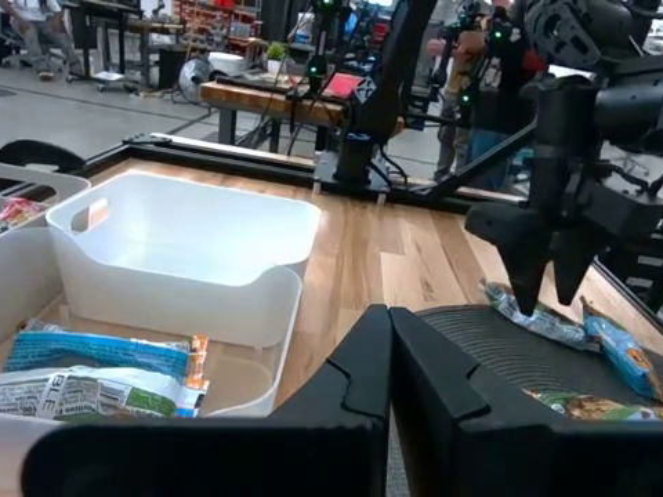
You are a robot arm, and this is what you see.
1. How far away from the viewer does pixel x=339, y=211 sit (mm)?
652 mm
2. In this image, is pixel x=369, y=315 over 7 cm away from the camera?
yes
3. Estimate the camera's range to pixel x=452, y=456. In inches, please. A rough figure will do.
2 in
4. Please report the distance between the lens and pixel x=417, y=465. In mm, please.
75 mm
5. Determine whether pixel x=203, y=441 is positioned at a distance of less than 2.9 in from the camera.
yes
